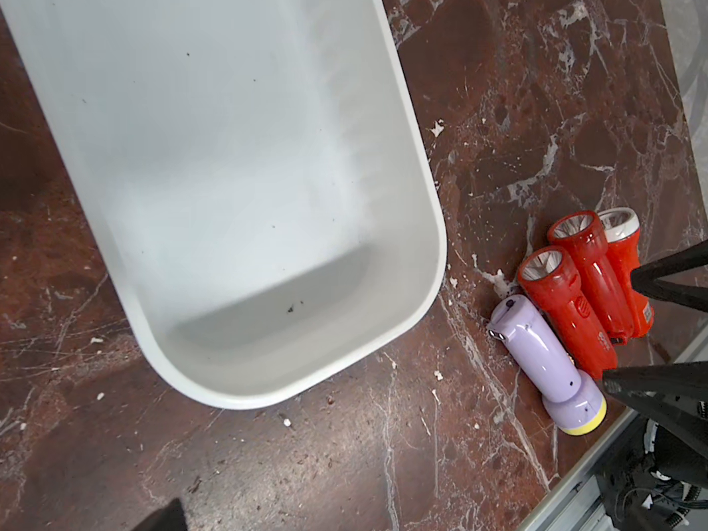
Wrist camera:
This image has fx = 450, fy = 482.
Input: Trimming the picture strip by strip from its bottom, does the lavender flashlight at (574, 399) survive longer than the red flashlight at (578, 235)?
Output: no
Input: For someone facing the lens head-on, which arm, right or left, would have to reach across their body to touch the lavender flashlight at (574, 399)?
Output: right
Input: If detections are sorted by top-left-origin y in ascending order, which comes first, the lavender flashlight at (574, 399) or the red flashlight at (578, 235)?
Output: the red flashlight
